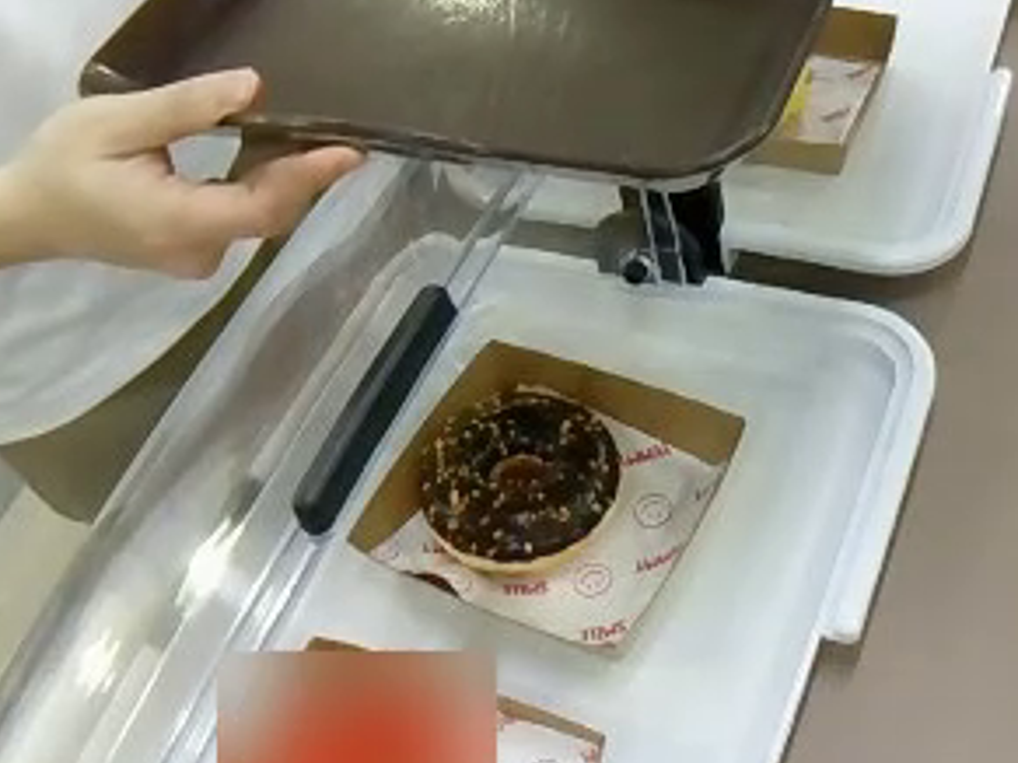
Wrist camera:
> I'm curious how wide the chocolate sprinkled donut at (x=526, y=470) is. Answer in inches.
3.6 inches
